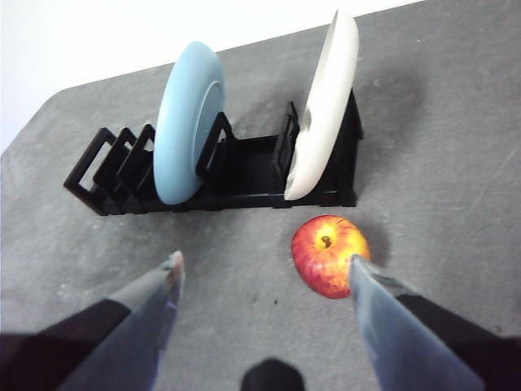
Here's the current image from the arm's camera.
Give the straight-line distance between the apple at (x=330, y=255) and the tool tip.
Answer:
19.2 centimeters.
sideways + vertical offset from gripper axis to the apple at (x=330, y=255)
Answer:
Right by 5.5 centimeters, down by 9.1 centimeters.
